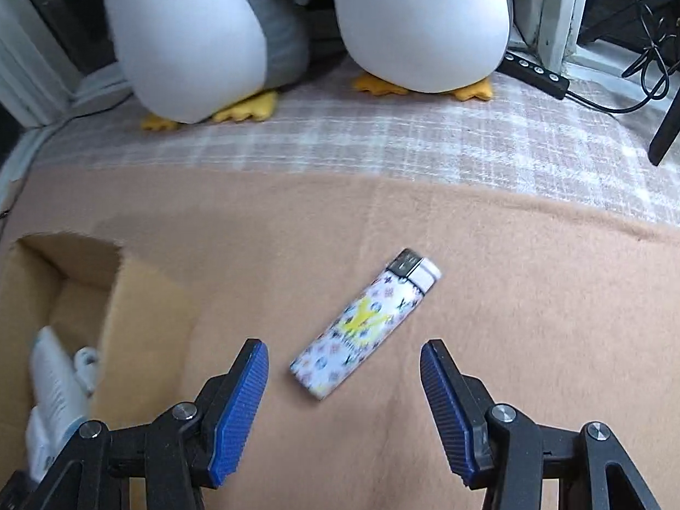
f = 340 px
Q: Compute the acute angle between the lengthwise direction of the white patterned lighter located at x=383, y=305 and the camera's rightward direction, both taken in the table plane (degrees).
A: 44 degrees
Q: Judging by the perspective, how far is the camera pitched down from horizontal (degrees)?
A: 61 degrees
